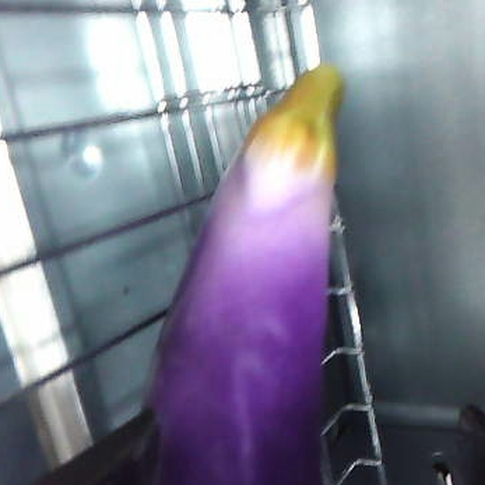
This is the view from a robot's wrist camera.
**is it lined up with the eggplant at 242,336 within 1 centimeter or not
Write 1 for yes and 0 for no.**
0

